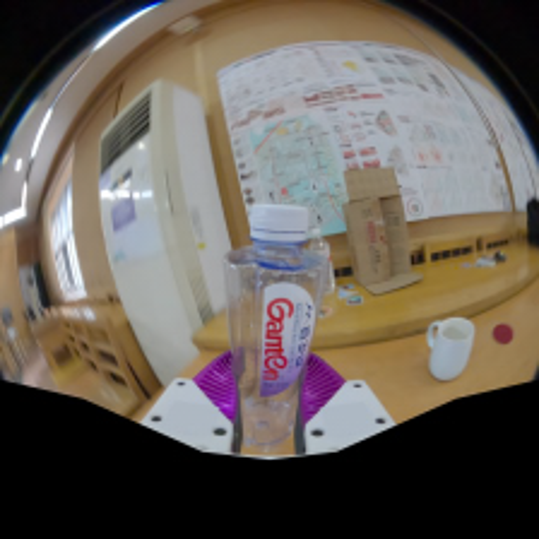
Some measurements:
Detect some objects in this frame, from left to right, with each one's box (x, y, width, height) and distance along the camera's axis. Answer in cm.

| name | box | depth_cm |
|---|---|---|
| white air conditioner | [101, 79, 130, 306] | 66.5 |
| brown cardboard box | [344, 168, 77, 126] | 63.6 |

